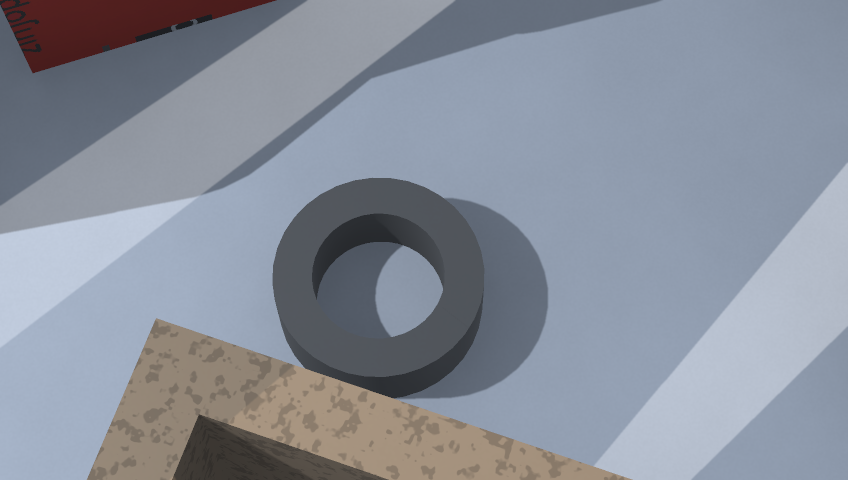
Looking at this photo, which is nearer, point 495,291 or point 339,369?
point 339,369

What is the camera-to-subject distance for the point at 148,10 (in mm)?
452

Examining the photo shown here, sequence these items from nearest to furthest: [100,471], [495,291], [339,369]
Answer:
[100,471], [339,369], [495,291]

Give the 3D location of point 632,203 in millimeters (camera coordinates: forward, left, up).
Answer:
(448, -53, 9)

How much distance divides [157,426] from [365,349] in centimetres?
11.5

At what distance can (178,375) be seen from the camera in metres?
0.307

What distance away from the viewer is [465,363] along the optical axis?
43.3cm

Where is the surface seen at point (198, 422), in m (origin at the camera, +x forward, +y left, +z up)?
(0.306, 0.039, -0.032)

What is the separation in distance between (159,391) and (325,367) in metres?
0.112

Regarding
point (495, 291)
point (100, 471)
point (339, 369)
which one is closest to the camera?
point (100, 471)

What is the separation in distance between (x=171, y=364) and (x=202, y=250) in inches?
5.44

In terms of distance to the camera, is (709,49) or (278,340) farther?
(709,49)

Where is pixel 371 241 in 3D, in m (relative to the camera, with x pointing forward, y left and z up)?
(0.444, 0.013, 0.000)

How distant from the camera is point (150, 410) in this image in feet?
1.001

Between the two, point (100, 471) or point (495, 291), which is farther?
point (495, 291)

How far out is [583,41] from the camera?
46.5 cm

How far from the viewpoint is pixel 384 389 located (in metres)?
0.422

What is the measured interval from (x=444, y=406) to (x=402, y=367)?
0.072 feet

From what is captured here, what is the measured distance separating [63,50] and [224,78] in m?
0.042

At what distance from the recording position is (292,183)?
45.1 cm

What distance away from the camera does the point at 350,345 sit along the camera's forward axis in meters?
0.415

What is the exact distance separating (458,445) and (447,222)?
0.426 ft

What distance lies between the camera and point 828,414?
42.8 centimetres
